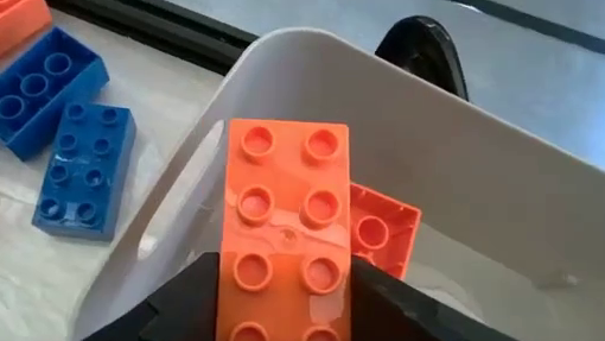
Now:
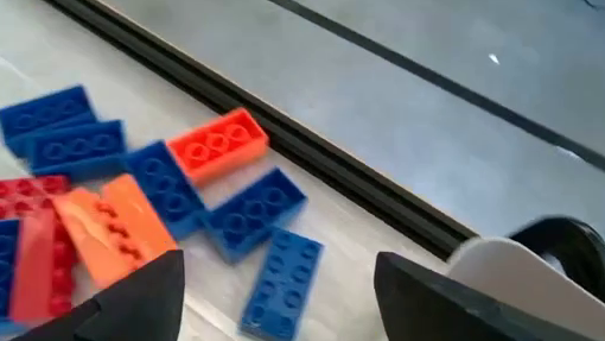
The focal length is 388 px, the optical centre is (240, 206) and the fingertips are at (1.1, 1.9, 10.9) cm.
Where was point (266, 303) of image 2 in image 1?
[59, 193]
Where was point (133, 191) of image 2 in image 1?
out of view
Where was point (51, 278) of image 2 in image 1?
out of view
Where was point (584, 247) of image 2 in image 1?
[430, 48]
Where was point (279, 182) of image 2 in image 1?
[62, 45]
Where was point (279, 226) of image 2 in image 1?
[71, 98]
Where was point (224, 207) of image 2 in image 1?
out of view
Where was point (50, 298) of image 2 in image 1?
out of view
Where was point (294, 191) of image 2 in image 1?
[82, 52]
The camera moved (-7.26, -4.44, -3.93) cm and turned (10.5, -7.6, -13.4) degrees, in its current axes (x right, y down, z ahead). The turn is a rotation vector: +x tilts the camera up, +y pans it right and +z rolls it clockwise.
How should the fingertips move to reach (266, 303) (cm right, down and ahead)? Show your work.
In image 1: (59, 193)
Lens distortion: small
With the camera's turn undone = (59, 193) rotated by (-10.5, 7.6, 13.4) degrees = (117, 229)
Shift in x = 117 - 266 = -149 px
Pixels from centre = 117 - 240 = -123 px
Depth = (focal length * move right - pixels from centre * move ahead) / shift = (388 * (-7.26) - (-123) * (-3.93)) / (-149) = (-2816.88 - 483.39) / (-149) = -3300.27 / (-149) = 22.1 cm
Right of the camera = (x - centre x) * depth / focal length = (266 - 240) * 22.1 / 388 = 1.5 cm
Down from the camera = (y - centre y) * depth / focal length = (303 - 206) * 22.1 / 388 = 5.5 cm
From the fingertips = (right, down, depth) - fingertips = (1.5, 5.5, 22.1) - (1.1, 1.9, 10.9) = (0.4, 3.6, 11.2) cm
Between the fingers? no
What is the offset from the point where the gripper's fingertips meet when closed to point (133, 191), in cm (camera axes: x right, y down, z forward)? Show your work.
In image 1: out of view, so can't triangulate
Depth: about 23.8 cm
Right of the camera = (x - centre x) * depth / focal length = (133 - 240) * 23.8 / 388 = -6.6 cm
Down from the camera = (y - centre y) * depth / focal length = (191 - 206) * 23.8 / 388 = -0.9 cm
From the fingertips = (right, down, depth) - fingertips = (-6.6, -0.9, 23.8) - (1.1, 1.9, 10.9) = (-7.7, -2.8, 12.9) cm
Between the fingers? no
